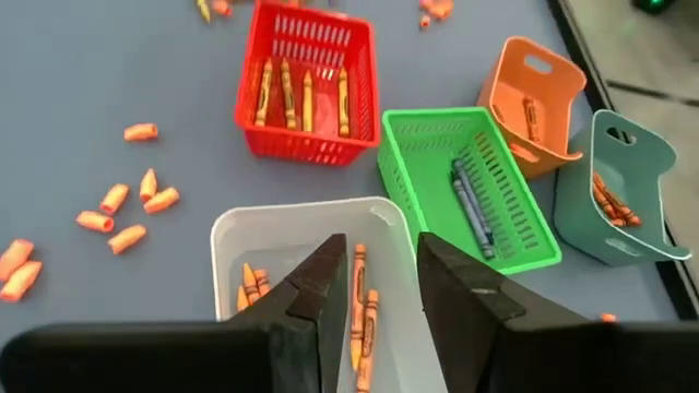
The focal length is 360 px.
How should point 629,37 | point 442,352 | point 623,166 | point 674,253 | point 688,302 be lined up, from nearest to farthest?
point 442,352, point 674,253, point 688,302, point 623,166, point 629,37

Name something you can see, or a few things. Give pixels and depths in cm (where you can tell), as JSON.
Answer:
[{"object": "clear white bin", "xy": [306, 236]}, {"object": "green bin", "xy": [464, 187], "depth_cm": 34.4}]

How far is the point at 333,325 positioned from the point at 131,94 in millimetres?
324

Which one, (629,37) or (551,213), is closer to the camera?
(551,213)

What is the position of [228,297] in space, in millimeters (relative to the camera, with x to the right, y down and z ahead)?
(-84, 71, 251)

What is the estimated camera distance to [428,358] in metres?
0.218

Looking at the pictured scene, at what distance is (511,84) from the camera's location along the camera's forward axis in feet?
1.447

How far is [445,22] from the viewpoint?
485 millimetres

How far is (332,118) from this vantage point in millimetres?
351

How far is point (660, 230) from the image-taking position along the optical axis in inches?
13.61

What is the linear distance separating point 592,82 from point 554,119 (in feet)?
0.467

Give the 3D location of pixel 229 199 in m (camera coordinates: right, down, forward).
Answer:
(-0.096, 0.001, 0.289)

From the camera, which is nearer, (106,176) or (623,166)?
(106,176)

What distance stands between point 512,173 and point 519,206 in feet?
0.098

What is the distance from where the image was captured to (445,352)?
0.085 metres

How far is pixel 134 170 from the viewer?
28.0cm

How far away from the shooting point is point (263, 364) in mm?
35
